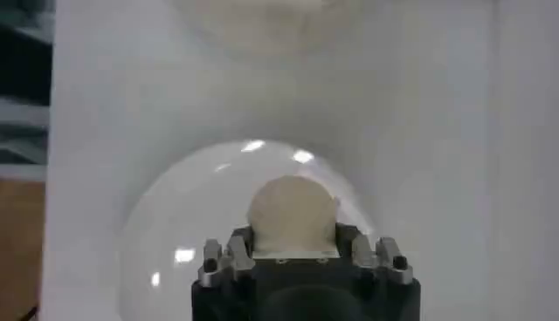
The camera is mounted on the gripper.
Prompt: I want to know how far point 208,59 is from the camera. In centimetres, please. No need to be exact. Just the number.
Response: 37

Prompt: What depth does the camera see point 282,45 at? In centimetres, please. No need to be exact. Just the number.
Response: 38

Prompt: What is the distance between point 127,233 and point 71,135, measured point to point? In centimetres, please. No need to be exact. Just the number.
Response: 14

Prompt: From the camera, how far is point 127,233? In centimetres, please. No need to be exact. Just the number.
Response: 32

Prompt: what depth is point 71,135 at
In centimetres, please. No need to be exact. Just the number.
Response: 34

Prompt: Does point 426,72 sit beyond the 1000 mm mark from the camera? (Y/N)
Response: N

